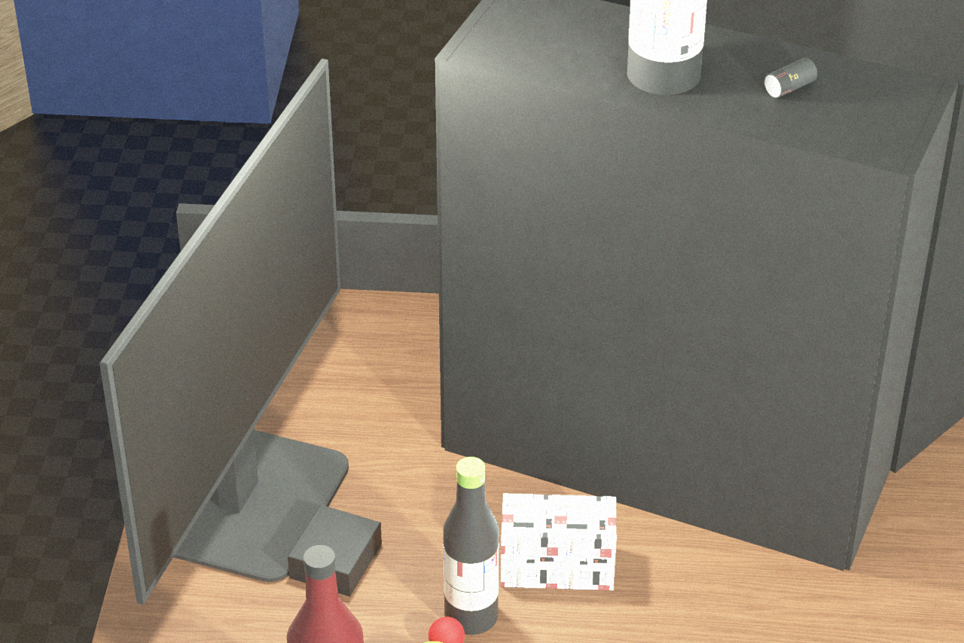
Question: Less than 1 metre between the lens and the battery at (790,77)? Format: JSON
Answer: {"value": false}

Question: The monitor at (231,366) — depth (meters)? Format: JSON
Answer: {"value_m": 2.34}

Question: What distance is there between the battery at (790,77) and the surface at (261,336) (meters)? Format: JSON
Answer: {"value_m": 0.67}

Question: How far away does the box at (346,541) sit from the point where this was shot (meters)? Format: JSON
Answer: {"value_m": 2.42}

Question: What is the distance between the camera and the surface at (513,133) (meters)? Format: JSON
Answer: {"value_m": 2.24}

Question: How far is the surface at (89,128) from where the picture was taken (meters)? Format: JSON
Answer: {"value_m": 4.55}

